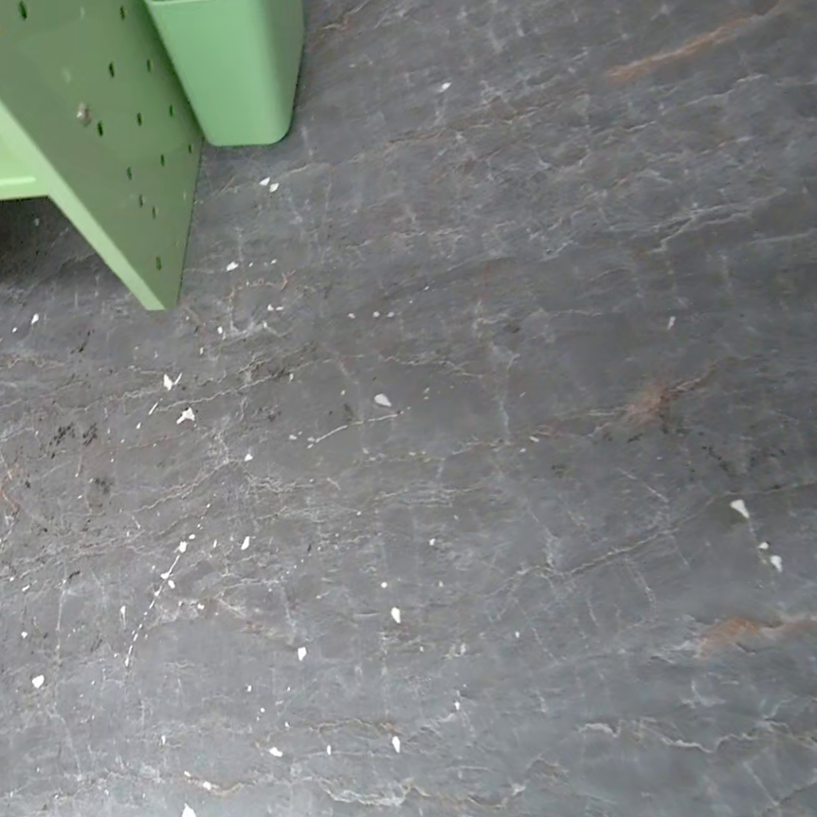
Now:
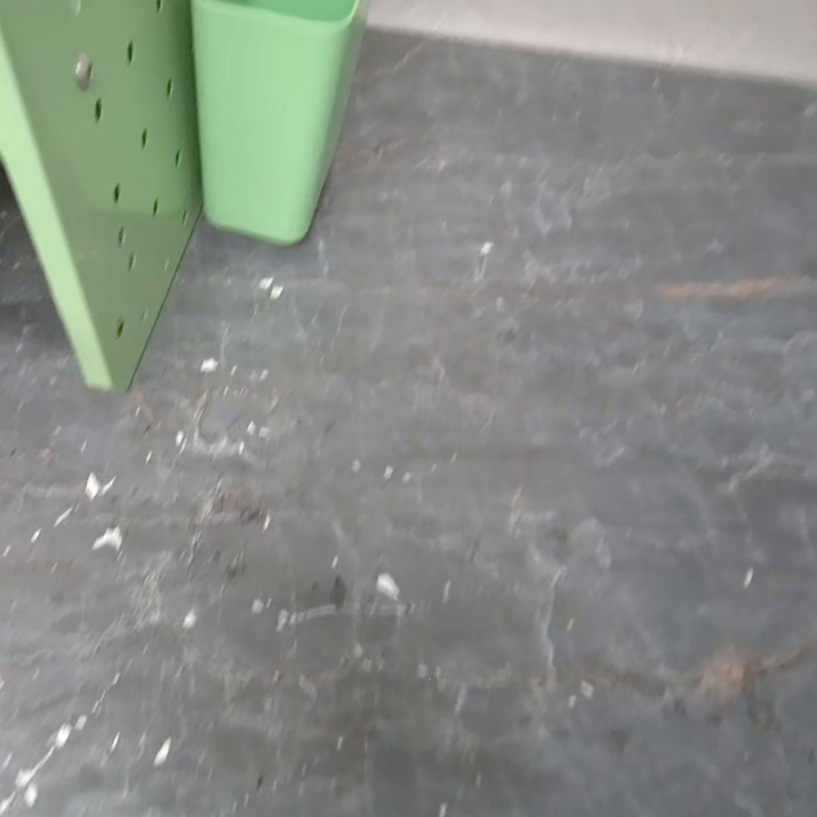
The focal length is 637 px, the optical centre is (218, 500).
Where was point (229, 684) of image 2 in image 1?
[281, 493]
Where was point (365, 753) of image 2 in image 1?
[376, 516]
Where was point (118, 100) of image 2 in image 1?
[112, 110]
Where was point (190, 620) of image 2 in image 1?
[248, 457]
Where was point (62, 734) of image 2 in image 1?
[182, 545]
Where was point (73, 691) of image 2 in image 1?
[183, 519]
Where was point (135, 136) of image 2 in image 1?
[132, 121]
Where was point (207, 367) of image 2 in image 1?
[230, 268]
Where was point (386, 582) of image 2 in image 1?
[380, 399]
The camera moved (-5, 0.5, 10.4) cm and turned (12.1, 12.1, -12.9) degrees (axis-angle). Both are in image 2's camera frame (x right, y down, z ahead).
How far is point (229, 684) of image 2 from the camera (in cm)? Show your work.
Match in image 1: (281, 493)
Lens distortion: small, but non-square pixels can throw off triangulation
Depth ≈ 23.1 cm
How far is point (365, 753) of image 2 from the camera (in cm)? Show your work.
Match in image 1: (376, 516)
Lens distortion: small, but non-square pixels can throw off triangulation
Depth ≈ 21.8 cm
